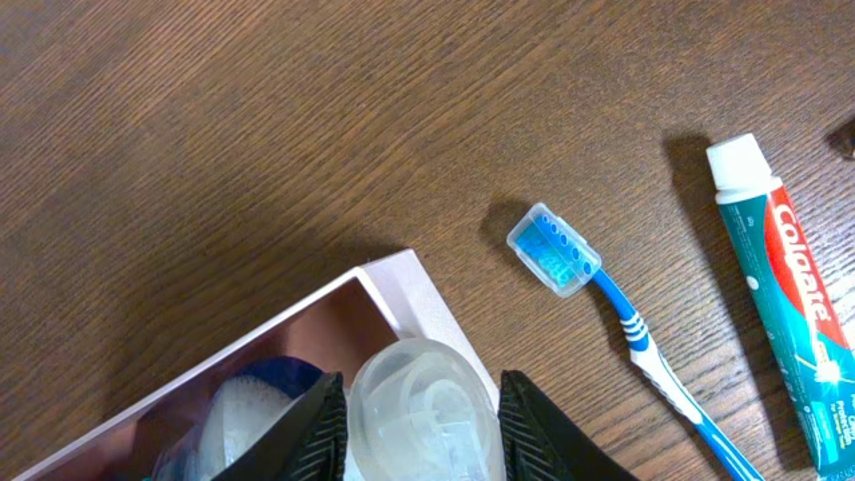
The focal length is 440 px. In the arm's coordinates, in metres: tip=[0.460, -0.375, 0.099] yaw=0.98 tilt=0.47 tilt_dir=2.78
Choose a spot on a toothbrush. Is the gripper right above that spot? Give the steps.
Toothbrush: at (553, 251)
Going straight down, the gripper lands at: (450, 319)
Error right in the picture ≈ 0.043 m
Error up in the picture ≈ 0.030 m
Picture right, in the arm's axes = (cos(yaw), sin(yaw)) = (cos(0.98), sin(0.98)) = (0.557, 0.830)
Picture up, in the arm's axes = (-sin(yaw), cos(yaw)) = (-0.830, 0.557)
Move = error right · picture right + error up · picture up = 0.043 · (0.557, 0.830) + 0.030 · (-0.830, 0.557) = (-0.001, 0.052) m
New position = tip + move = (0.460, -0.375) + (-0.001, 0.052) = (0.459, -0.323) m
Distance to move = √((-0.001)² + 0.052²) = 0.052 m
Lined up (within 0.02 m)? 0.052 ≥ 0.02, so no
